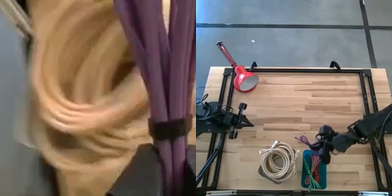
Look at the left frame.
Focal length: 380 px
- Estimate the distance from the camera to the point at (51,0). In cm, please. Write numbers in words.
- fifty-five centimetres
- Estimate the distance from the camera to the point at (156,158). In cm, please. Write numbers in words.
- nine centimetres
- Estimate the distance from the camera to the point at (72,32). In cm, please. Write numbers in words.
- thirty-five centimetres
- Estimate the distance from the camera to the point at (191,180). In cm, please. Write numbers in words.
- eight centimetres
